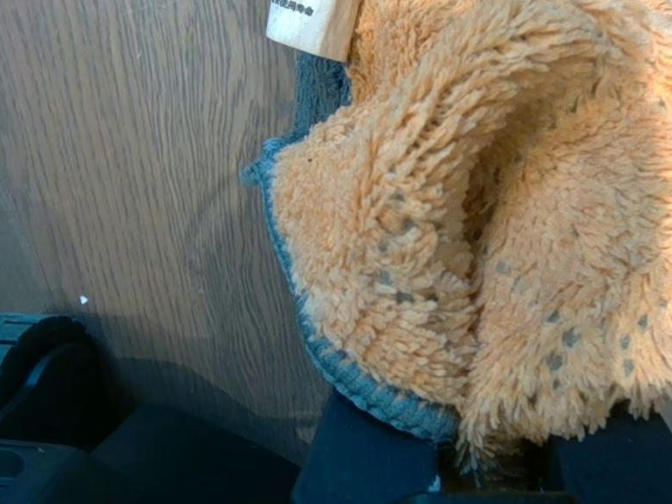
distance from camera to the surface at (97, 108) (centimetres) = 43.0
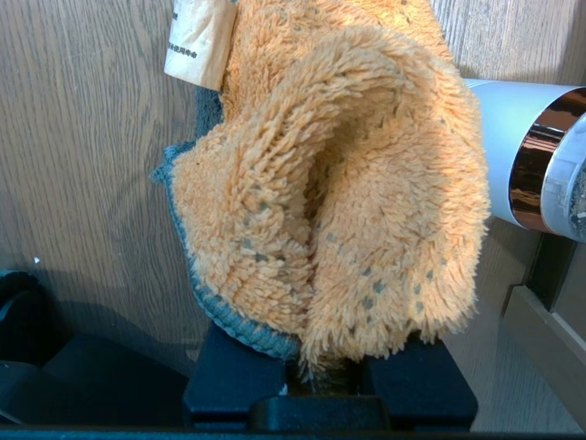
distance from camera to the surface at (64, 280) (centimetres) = 46.8
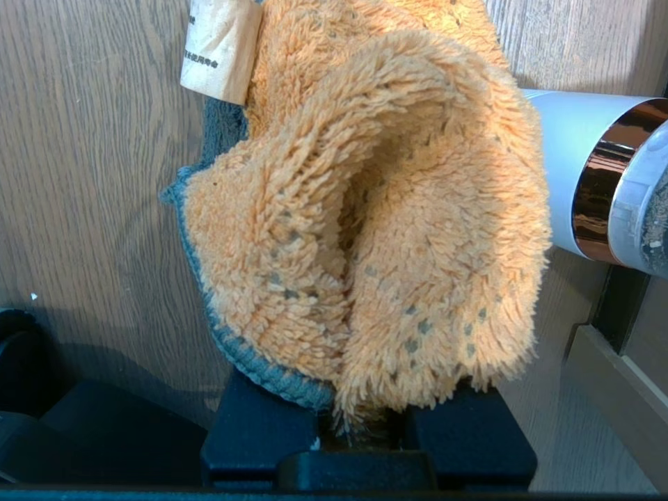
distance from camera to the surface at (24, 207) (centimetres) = 41.0
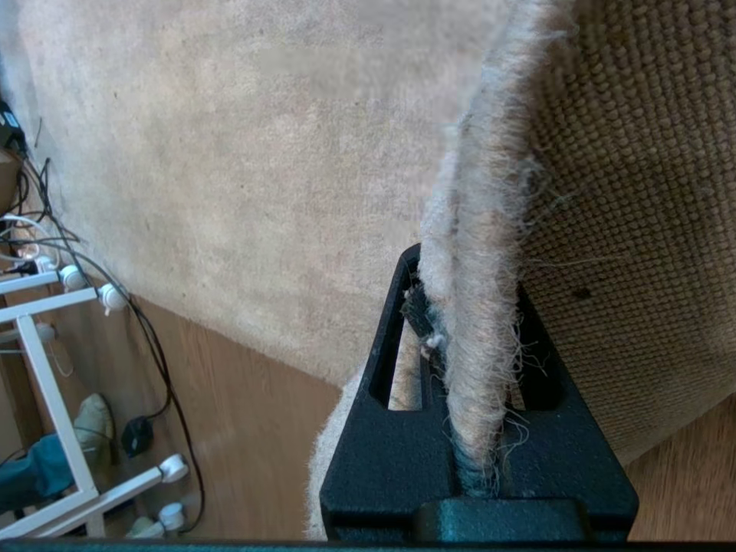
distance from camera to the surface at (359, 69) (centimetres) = 40.2
